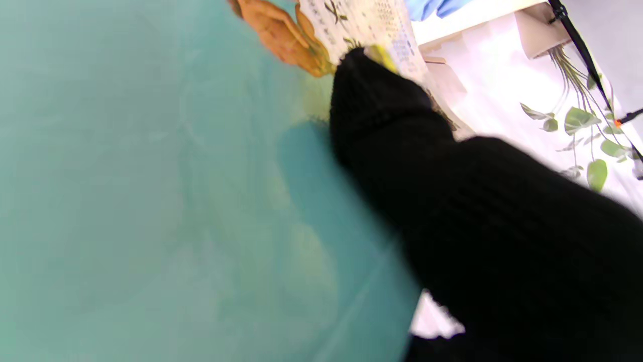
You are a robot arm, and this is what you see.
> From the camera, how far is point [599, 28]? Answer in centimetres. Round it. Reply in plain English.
Looking through the camera, point [599, 28] is about 76 cm away.
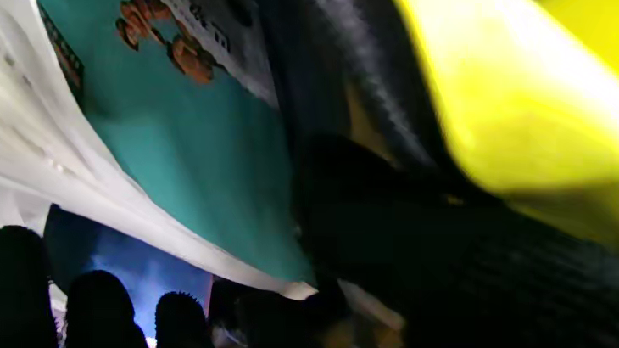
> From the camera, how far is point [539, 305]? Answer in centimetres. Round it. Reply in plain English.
Looking through the camera, point [539, 305] is about 6 cm away.
